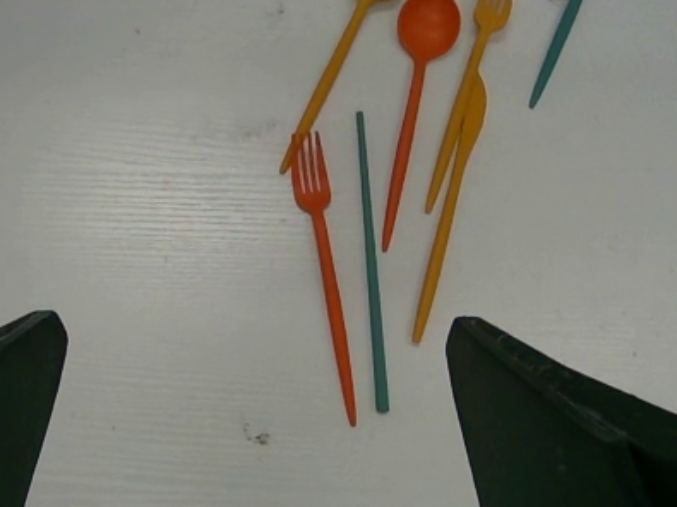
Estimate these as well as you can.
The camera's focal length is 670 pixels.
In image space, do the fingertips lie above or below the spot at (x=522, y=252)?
In the picture, the fingertips are below the spot at (x=522, y=252).
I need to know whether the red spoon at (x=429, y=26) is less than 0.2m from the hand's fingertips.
no
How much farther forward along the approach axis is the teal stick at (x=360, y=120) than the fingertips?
10.0in along the approach axis.
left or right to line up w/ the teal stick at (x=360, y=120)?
Hmm, right.
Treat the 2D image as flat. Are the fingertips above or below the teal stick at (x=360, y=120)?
In the 2D image, the fingertips are below the teal stick at (x=360, y=120).
